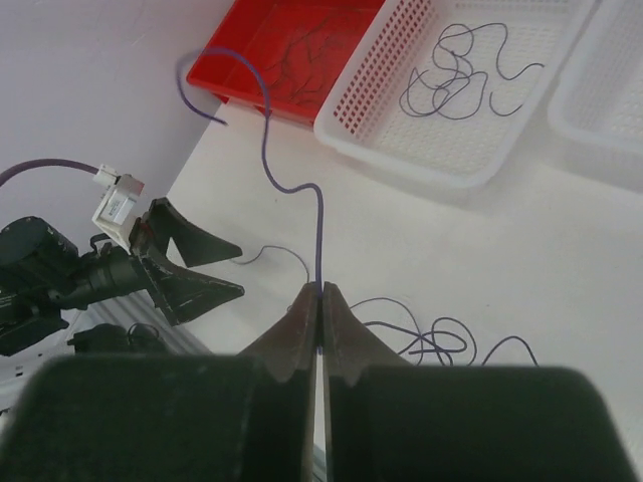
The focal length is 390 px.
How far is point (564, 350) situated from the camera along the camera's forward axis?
1.362 ft

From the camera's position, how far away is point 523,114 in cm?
41.8

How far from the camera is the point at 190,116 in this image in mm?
894

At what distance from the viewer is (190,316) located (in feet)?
1.461

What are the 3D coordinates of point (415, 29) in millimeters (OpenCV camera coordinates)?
(145, -337, 605)

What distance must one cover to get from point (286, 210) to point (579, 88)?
1.424 ft

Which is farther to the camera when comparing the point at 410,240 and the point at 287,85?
the point at 287,85

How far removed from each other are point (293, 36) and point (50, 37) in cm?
44.0

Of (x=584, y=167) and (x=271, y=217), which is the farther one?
(x=271, y=217)

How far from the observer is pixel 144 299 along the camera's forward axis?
2.513 ft

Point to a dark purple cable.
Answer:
[319,242]

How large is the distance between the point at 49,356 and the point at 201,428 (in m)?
0.642

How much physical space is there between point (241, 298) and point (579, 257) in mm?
479

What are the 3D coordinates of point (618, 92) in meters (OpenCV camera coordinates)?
(0.357, -0.185, 0.469)

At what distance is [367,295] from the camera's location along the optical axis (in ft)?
1.788

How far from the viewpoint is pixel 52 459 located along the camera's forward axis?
0.094 feet

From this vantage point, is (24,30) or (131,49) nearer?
(24,30)

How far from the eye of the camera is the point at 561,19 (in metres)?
0.535
